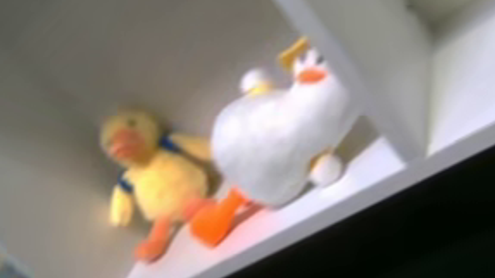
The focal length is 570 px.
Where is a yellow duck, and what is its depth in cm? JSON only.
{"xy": [162, 180], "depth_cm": 49.0}
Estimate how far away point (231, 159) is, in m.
0.368
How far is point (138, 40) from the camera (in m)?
0.484
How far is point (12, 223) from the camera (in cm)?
45.0
